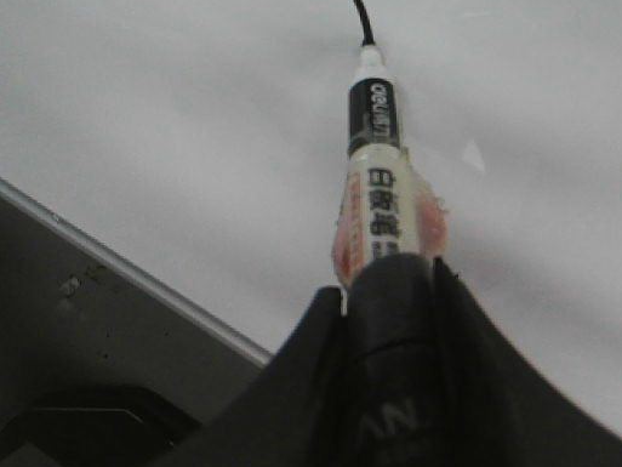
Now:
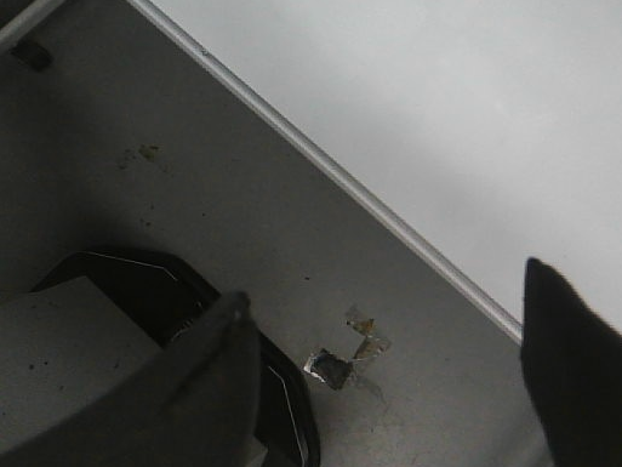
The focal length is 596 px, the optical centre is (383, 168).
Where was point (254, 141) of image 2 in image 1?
hidden
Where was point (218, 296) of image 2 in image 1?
[197, 427]
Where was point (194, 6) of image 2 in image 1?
[27, 166]
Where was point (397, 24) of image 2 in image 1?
[269, 173]
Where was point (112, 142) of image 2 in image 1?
[54, 269]
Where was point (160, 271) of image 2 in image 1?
[121, 415]
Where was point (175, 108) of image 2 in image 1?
hidden
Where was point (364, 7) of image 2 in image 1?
[221, 154]
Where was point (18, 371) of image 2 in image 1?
out of view
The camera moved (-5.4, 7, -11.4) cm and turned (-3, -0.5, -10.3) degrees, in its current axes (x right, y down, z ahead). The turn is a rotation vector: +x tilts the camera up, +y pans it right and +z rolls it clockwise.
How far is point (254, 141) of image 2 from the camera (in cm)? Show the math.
Match in image 1: hidden, so can't triangulate
Depth: about 121.9 cm
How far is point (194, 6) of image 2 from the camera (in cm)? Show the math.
Match in image 1: (27, 166)
Lens distortion: small
Without the rotation = (27, 166) rotated by (3, 0.5, 10.3) degrees = (41, 72)
Shift in x = 41 - 194 = -153 px
Pixels from centre = 41 - 383 = -342 px
Depth = (focal length * move right - pixels from centre * move ahead) / shift = (596 * (-5.4) - (-342) * (-11.4)) / (-153) = (-3218.4 - 3898.8) / (-153) = -7117.2 / (-153) = 46.5 cm
